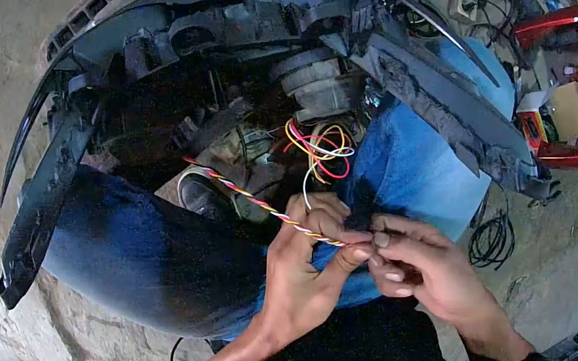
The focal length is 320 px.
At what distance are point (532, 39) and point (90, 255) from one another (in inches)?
40.88

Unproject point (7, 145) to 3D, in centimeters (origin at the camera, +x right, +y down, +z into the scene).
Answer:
(-74.6, -7.6, 59.8)

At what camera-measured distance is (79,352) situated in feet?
2.583

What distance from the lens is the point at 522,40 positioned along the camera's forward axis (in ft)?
1.987

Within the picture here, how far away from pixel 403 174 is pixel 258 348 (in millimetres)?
223

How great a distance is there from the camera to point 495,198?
0.726 meters

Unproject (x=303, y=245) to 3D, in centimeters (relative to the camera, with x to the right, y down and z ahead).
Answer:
(1.2, 5.4, 26.1)

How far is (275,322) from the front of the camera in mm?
276

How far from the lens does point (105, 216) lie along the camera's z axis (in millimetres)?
277

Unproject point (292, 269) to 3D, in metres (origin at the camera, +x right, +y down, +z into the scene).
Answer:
(0.003, 0.074, 0.257)

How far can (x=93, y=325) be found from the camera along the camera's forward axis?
29.85 inches

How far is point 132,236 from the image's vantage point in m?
0.291

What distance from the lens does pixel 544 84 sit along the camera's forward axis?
66.0 centimetres

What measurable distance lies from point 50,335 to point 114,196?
964 millimetres

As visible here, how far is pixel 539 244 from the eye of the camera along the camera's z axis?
792 millimetres
